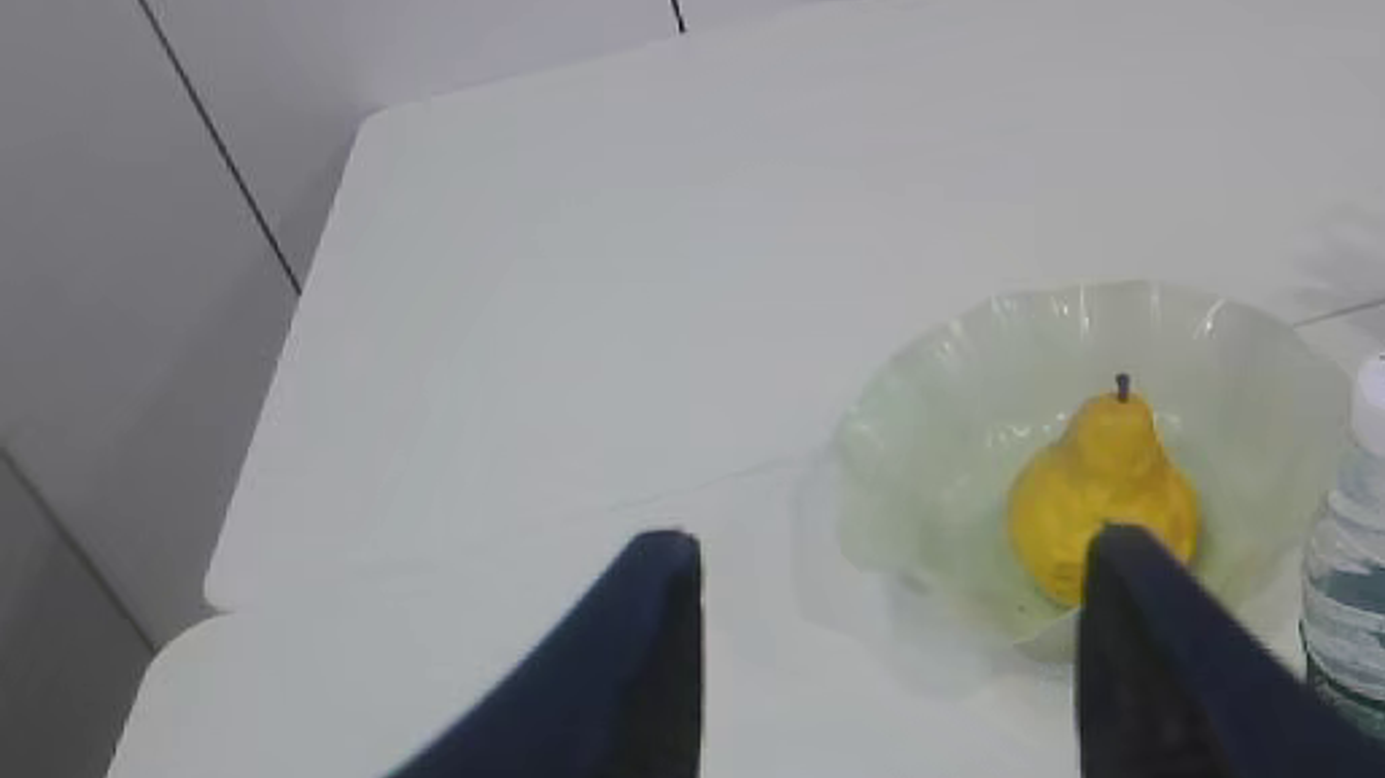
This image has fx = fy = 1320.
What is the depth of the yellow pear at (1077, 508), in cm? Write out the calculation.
Real size ≈ 6.9 cm
Opposite edges: (1014, 543), (1169, 460)
Apparent size = √((1169 - 1014)² + (543 - 460)²) = 176 px
Depth = focal length · real size / apparent size = 1320 · 6.9 / 176 = 51.8 cm
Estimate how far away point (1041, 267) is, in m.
0.761
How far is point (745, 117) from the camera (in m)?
1.005
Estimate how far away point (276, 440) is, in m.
0.774
